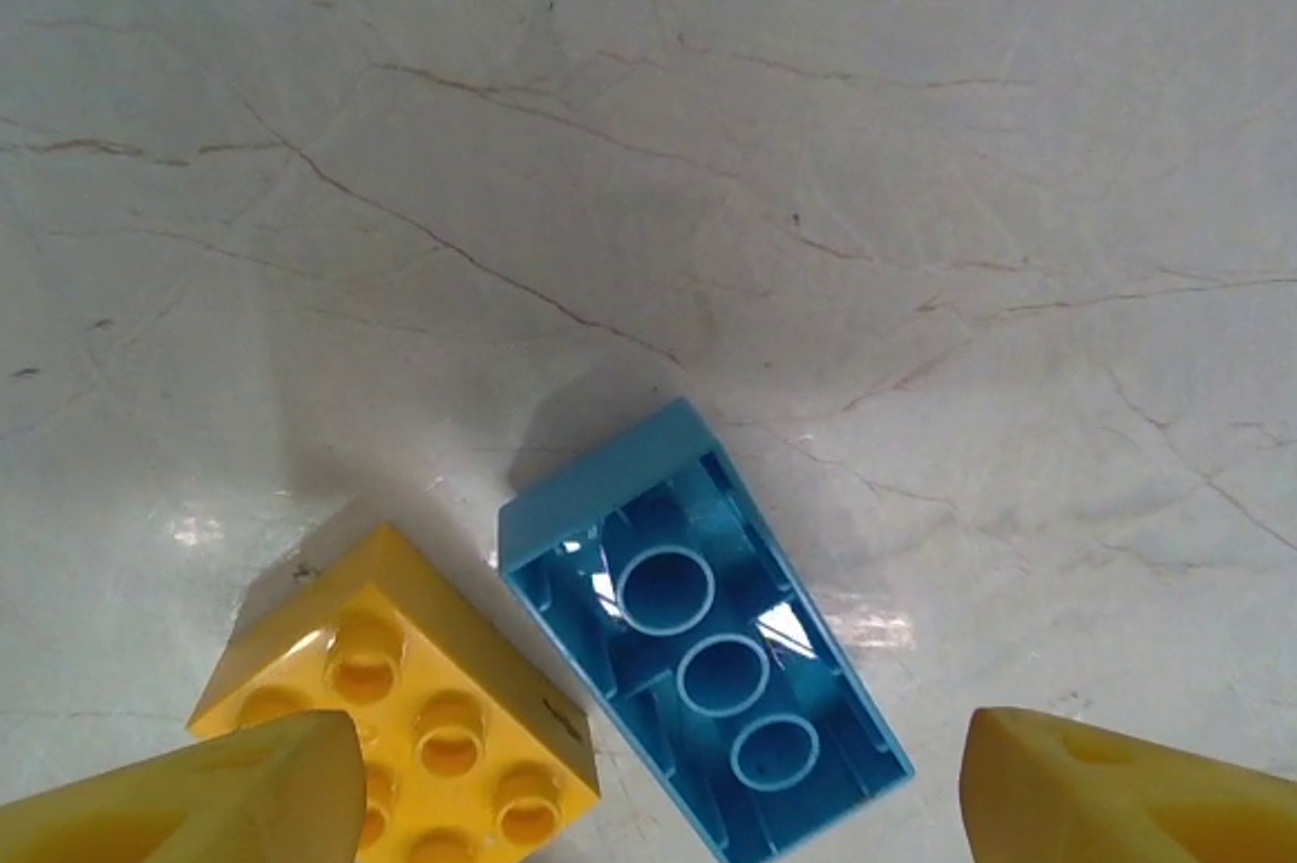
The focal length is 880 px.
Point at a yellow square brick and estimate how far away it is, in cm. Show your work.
Pixel: (410, 725)
Endpoints: (273, 611), (526, 858)
Apparent size = sqrt((526 - 273)^2 + (858 - 611)^2) = 354 px
Real size: about 5.1 cm
Depth = focal length * real size / apparent size = 880 * 5.1 / 354 = 12.7 cm
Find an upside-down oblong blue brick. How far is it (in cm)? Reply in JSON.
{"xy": [712, 647], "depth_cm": 12.1}
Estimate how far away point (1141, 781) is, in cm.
7.1
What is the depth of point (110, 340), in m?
0.11
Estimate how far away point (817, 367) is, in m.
0.13
